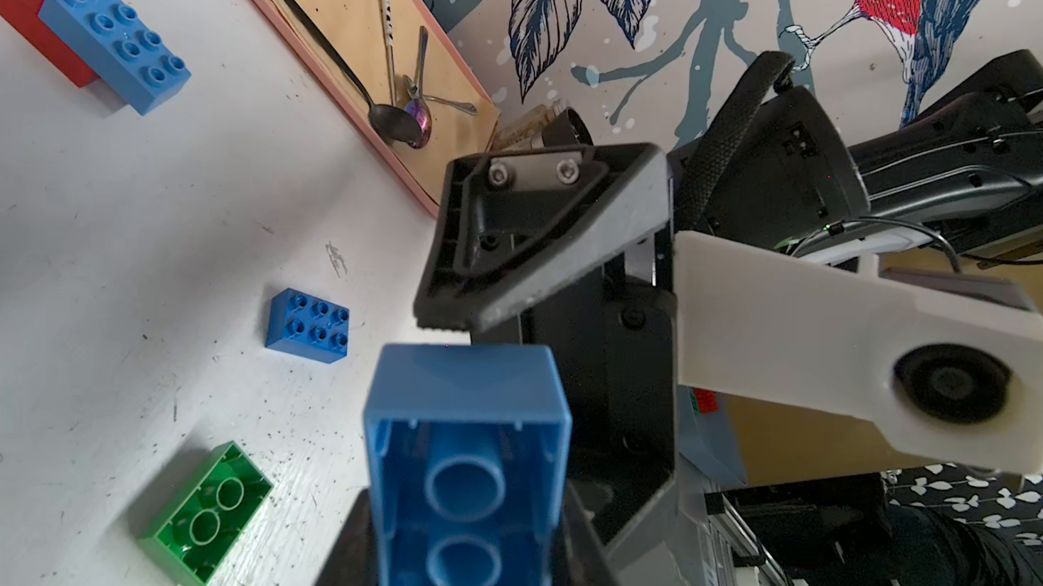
Tell me how far it is between the blue lego brick at (310, 324) and the studs-up blue brick at (87, 17). I need it in inches.
Answer: 7.7 inches
Do you know how wide the green brick at (192, 535) is? I need it in inches.
Answer: 1.3 inches
How much length does the blue lego brick at (310, 324) have? I need it in inches.
Answer: 2.0 inches
